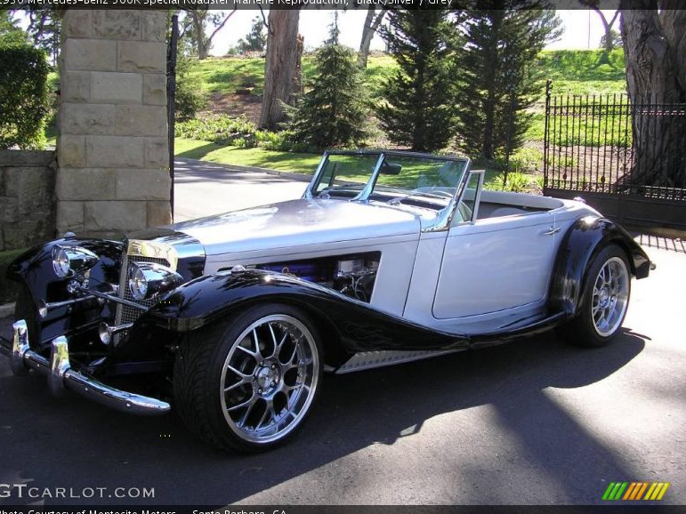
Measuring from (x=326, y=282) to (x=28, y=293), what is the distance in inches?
77.9

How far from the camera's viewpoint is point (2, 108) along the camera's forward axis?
8425 mm

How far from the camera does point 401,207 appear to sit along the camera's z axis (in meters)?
4.82

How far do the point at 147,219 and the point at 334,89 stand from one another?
16501mm

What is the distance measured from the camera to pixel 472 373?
191 inches

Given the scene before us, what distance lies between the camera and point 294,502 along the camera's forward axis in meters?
3.13

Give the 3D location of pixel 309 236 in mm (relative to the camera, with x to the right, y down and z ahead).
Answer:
(-201, -119, 4171)

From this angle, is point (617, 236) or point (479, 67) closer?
point (617, 236)

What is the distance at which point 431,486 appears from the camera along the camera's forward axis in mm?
3312

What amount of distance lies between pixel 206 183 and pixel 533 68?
34.0 feet

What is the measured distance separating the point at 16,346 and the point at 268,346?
4.53ft

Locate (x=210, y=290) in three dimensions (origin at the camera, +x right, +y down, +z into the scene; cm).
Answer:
(-65, 16, 345)

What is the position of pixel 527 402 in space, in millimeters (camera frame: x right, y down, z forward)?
(1138, 899, 4344)

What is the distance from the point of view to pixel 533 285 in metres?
5.22

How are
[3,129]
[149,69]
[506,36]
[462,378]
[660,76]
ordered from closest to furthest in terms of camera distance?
1. [462,378]
2. [149,69]
3. [3,129]
4. [660,76]
5. [506,36]

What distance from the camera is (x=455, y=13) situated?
2115 centimetres

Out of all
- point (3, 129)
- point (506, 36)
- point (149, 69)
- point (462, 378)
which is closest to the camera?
point (462, 378)

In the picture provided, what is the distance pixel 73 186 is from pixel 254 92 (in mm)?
33564

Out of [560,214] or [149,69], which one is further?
[149,69]

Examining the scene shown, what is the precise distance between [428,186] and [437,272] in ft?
2.51

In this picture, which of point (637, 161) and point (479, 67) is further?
point (479, 67)

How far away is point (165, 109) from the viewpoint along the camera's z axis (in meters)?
7.30

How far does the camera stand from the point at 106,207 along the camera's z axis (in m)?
7.25
